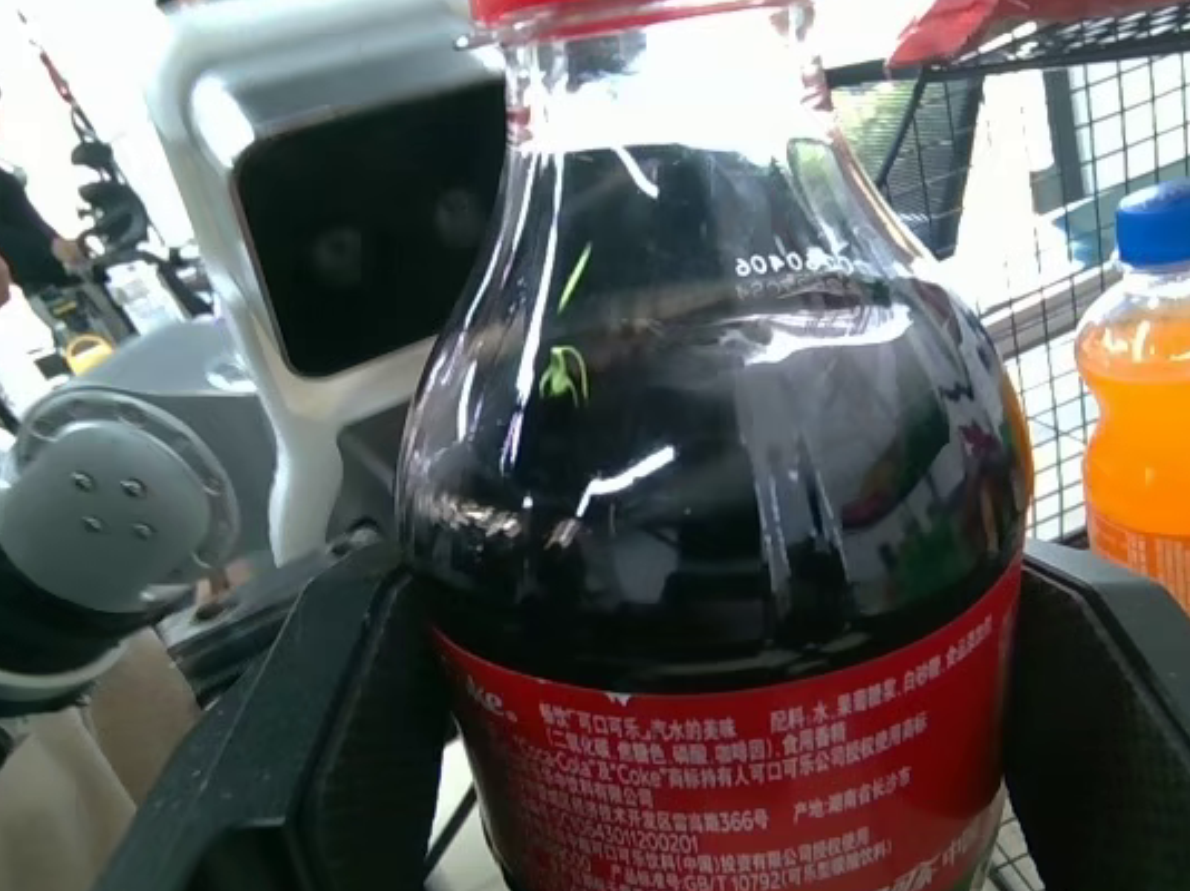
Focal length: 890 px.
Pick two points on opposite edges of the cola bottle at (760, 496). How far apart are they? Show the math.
True size ≈ 5.2 cm
Endpoints: (400, 496), (1026, 496)
Apparent size = 1026 − 400 = 626 px
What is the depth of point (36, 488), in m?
0.202
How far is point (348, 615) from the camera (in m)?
0.072
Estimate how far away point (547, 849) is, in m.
0.077
